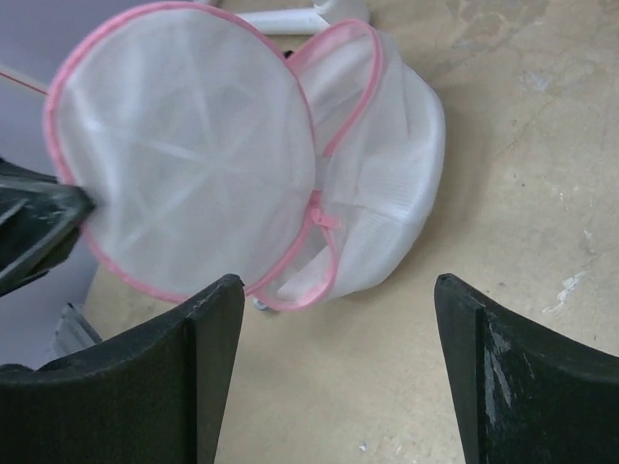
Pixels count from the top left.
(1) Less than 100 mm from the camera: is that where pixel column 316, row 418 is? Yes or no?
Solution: no
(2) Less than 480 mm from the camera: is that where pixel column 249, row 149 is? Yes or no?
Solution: yes
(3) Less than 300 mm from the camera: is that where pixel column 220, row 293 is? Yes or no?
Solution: yes
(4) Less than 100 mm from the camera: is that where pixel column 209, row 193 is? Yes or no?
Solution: no
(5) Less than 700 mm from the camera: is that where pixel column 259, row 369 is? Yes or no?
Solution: yes
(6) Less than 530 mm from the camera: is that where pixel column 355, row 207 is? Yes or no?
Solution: yes
